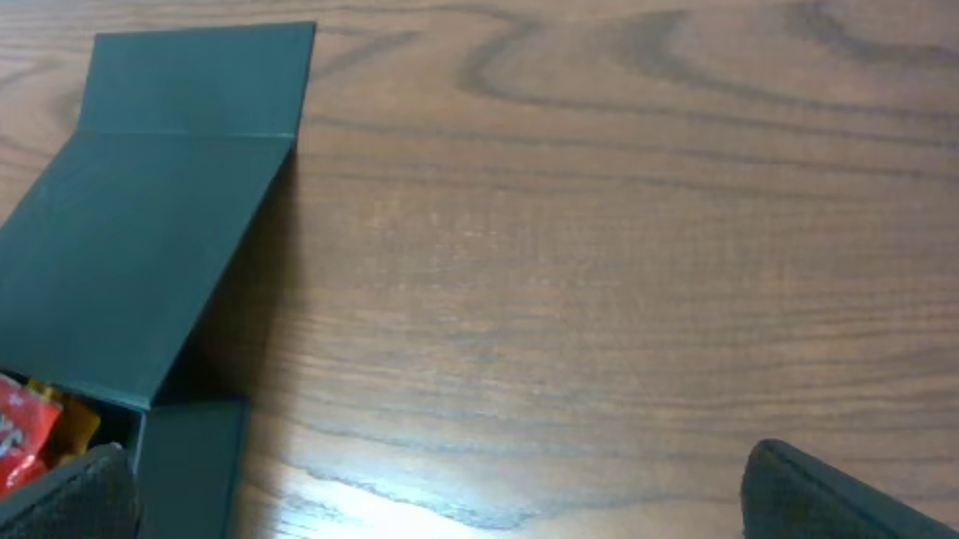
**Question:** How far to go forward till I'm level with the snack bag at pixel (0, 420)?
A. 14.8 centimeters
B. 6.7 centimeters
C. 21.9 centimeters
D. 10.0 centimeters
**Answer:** C

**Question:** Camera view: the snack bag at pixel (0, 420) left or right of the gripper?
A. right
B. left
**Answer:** B

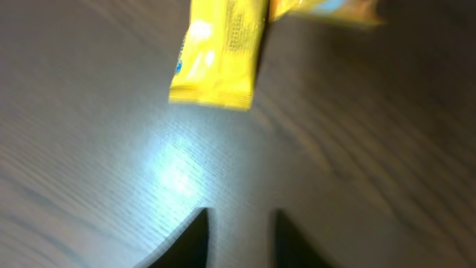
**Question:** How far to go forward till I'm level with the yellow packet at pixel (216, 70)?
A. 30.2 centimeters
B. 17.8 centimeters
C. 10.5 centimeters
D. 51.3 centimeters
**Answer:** C

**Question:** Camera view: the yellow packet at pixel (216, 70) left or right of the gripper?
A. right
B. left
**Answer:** B

